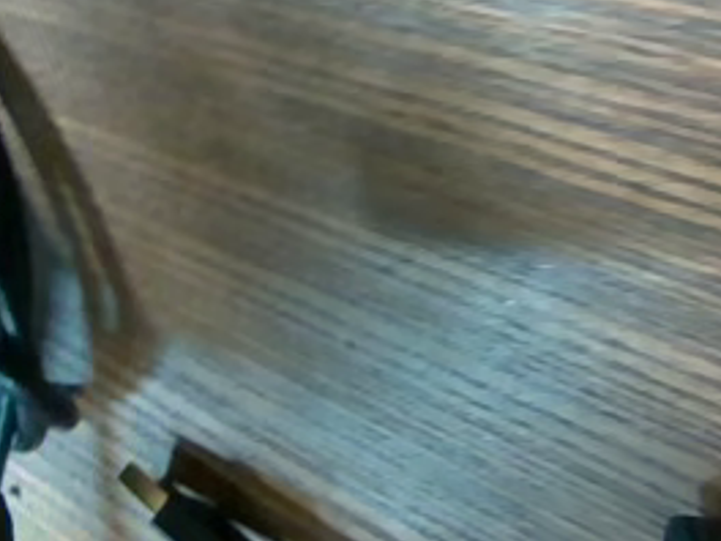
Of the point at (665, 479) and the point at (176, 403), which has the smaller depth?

the point at (665, 479)

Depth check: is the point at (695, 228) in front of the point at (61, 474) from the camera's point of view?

yep

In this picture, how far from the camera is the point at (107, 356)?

15.7 centimetres

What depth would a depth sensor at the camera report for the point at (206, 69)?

11.1 centimetres

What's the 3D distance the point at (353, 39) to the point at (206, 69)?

2.4 centimetres

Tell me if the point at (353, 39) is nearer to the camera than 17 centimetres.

yep

